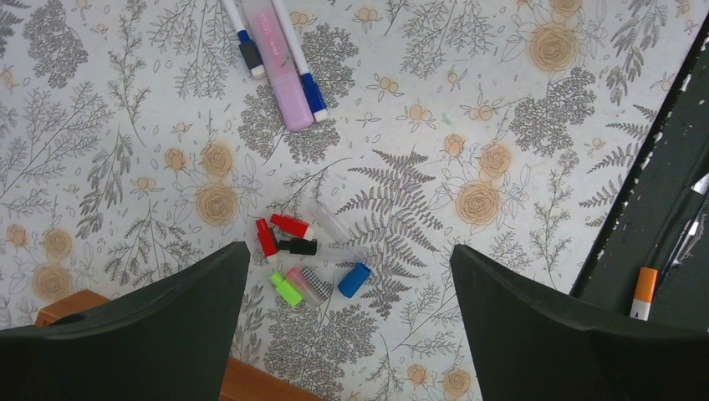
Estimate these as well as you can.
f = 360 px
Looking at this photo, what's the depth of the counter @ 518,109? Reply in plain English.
The camera is 31.2 centimetres from the counter @ 518,109.
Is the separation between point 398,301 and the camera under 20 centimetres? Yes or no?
No
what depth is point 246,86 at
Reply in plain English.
The camera is 31.6 centimetres from point 246,86.
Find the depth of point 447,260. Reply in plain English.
The camera is 33.0 centimetres from point 447,260.
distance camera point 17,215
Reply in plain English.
Around 33.6 centimetres.
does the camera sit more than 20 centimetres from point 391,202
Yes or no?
Yes
